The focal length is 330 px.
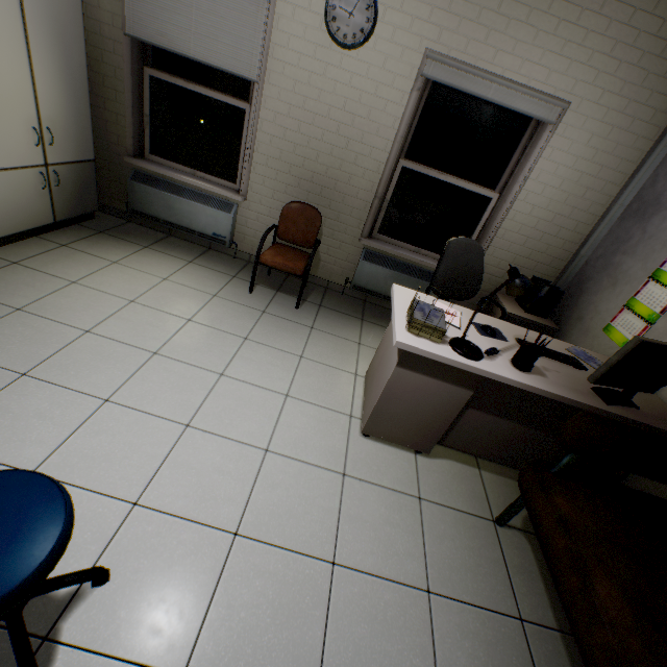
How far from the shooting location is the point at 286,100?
3209mm

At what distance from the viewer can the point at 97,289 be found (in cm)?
282

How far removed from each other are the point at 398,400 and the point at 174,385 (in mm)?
1489

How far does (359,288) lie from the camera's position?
3967 millimetres

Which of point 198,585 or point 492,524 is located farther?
point 492,524

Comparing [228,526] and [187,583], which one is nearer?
[187,583]

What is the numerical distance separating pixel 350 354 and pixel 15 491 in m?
2.42

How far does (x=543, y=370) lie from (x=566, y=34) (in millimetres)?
2814

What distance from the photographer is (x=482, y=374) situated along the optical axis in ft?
6.15

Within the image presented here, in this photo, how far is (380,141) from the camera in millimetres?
3279

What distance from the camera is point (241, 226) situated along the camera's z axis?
12.8 feet

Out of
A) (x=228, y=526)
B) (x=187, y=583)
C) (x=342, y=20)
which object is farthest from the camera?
(x=342, y=20)

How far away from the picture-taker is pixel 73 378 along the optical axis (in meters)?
2.05

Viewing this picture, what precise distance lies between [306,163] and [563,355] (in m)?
2.92

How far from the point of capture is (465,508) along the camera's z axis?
213 centimetres

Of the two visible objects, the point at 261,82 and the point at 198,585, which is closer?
the point at 198,585

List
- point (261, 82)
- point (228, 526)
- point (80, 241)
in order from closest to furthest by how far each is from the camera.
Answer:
point (228, 526) < point (261, 82) < point (80, 241)

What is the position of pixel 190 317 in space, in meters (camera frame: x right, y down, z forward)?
(-1.24, -0.14, 2.88)

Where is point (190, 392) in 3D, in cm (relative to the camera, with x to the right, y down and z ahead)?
(-96, 39, 223)

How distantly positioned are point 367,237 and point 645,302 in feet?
8.18

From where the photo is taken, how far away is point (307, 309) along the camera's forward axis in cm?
360

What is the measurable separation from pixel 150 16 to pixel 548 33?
3430mm

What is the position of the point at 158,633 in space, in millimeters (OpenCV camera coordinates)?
(-664, 1140, 1269)
